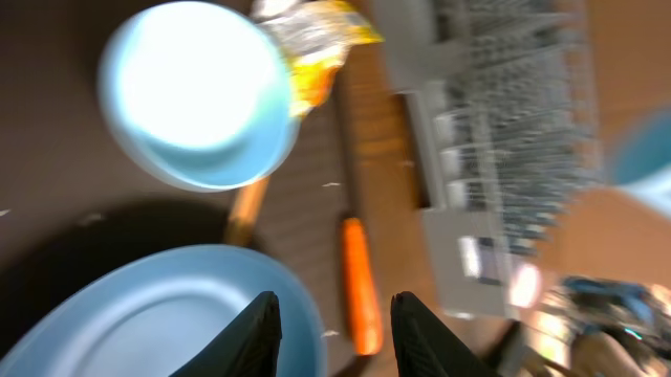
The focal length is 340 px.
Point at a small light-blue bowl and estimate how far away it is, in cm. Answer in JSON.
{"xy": [194, 84], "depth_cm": 25.3}
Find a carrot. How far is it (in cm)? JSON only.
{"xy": [360, 286], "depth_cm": 34.1}
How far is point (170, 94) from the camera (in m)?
0.243
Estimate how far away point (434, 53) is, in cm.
36.4
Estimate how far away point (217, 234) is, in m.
0.268
